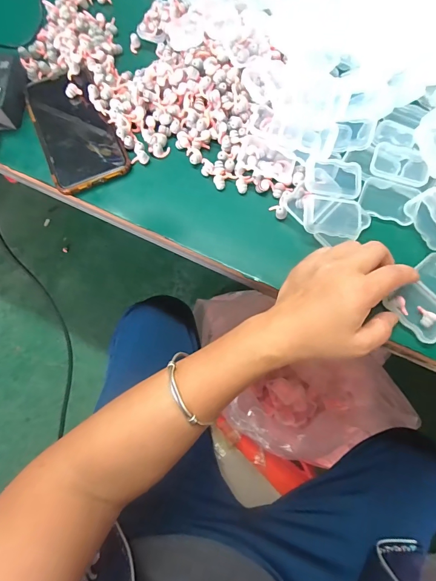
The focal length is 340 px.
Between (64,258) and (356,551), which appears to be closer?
(356,551)

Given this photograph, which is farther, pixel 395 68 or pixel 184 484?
pixel 184 484

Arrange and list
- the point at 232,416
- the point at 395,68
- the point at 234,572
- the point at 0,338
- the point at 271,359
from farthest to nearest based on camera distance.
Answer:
the point at 0,338, the point at 232,416, the point at 395,68, the point at 234,572, the point at 271,359

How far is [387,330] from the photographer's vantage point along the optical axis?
280 mm

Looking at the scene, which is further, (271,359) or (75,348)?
(75,348)

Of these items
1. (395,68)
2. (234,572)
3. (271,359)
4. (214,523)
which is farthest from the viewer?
(214,523)

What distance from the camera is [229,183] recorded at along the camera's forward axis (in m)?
0.354

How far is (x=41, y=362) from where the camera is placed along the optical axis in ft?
3.473

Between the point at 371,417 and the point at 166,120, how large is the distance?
71.0 centimetres

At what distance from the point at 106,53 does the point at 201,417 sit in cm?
40.9

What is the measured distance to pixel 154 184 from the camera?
1.176ft

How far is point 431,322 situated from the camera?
29.4 centimetres

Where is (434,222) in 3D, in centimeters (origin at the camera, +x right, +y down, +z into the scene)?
(20.3, -6.4, 32.0)

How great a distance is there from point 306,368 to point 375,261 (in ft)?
1.813

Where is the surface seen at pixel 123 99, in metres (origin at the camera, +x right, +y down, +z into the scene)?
(-0.100, -0.204, 0.364)

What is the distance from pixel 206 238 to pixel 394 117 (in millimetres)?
246

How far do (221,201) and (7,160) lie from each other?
23.5 cm

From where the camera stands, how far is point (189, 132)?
1.203 feet

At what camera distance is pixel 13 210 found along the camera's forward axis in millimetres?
1076

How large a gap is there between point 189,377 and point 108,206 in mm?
194

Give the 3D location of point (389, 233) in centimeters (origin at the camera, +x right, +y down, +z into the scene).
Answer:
(17.0, -5.6, 34.0)

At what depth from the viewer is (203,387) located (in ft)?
0.859

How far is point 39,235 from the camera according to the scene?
3.713 feet
